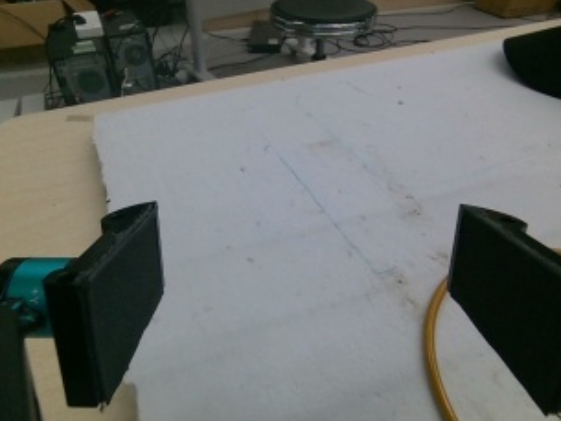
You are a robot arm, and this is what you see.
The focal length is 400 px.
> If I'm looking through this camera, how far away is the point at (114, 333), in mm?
75 millimeters
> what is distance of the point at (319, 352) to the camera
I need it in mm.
195 millimeters
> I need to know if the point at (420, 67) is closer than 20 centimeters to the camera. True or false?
false
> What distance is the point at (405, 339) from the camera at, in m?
0.201 meters
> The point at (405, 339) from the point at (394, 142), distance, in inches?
7.3 inches
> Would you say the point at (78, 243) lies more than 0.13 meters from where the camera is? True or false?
true
